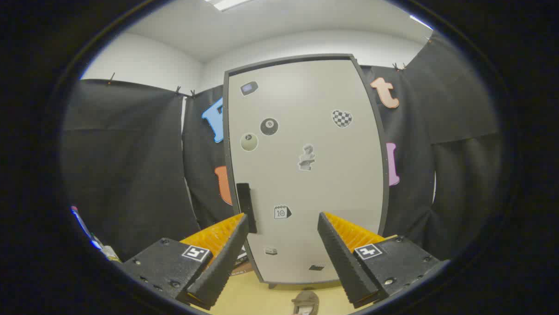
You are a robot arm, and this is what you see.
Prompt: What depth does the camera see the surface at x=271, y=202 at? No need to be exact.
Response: Roughly 32 centimeters.

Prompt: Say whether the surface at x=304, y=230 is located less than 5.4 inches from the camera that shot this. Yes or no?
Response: No.

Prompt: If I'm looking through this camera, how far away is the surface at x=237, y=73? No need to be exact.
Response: Roughly 35 centimeters.

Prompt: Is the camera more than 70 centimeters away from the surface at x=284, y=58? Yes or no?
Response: No.

